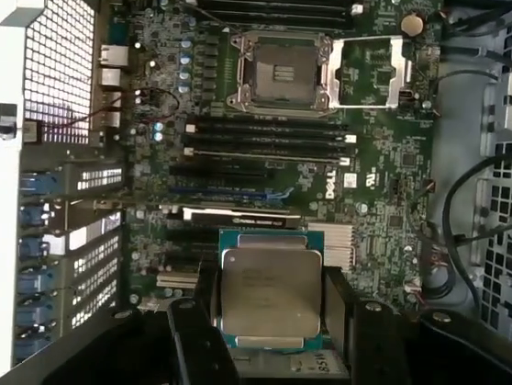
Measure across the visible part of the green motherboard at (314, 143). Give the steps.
True size ≈ 28.9 cm
Endpoints: (122, 139), (430, 147)
Apparent size = √((430 - 122)² + (147 - 139)²) = 308 px
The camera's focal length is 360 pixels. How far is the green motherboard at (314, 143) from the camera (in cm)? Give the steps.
Depth = focal length × true size / apparent size = 360 × 28.9 / 308 = 33.8 cm
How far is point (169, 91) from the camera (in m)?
0.34
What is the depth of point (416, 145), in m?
0.34
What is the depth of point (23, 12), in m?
0.20
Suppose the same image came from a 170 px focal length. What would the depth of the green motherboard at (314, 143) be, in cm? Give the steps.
Depth = focal length × true size / apparent size = 170 × 28.9 / 308 = 16.0 cm
